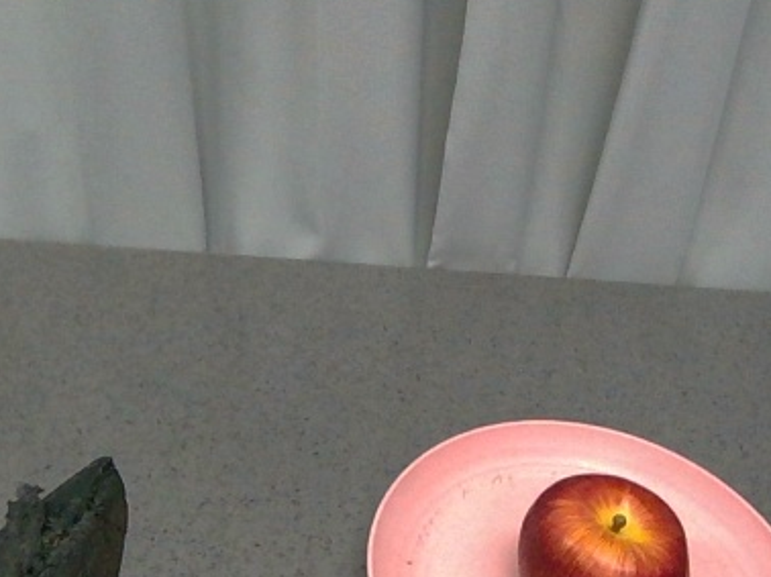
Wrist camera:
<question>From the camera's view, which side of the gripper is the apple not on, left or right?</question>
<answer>Left</answer>
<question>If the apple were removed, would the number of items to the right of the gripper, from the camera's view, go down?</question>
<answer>Yes</answer>
